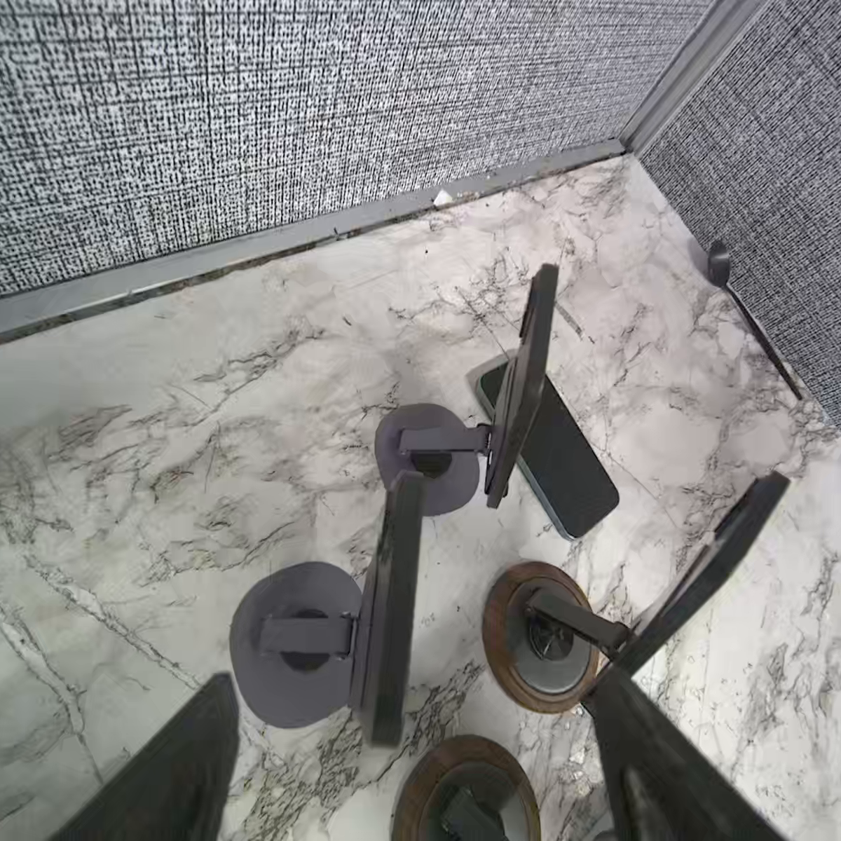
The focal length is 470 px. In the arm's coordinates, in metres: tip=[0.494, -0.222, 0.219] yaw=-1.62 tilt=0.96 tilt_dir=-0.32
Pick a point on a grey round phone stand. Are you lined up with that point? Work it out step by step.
Grey round phone stand: at (287, 649)
Going straight down, the gripper lands at: (369, 697)
Error right in the picture ≈ -0.002 m
Error up in the picture ≈ 0.016 m
Picture right, in the arm's axes = (cos(yaw), sin(yaw)) = (cos(-1.62), sin(-1.62)) = (-0.049, -0.999)
Picture up, in the arm's axes = (-sin(yaw), cos(yaw)) = (0.999, -0.049)
Move = error right * picture right + error up * picture up = -0.002 * (-0.049, -0.999) + 0.016 * (0.999, -0.049) = (0.016, 0.001) m
Target = tip + move = (0.494, -0.222) + (0.016, 0.001) = (0.510, -0.221) m
Length of the move = sqrt(0.016^2 + 0.001^2) = 0.016 m
Lined up (within 0.02 m)? 0.016 < 0.02, so yes
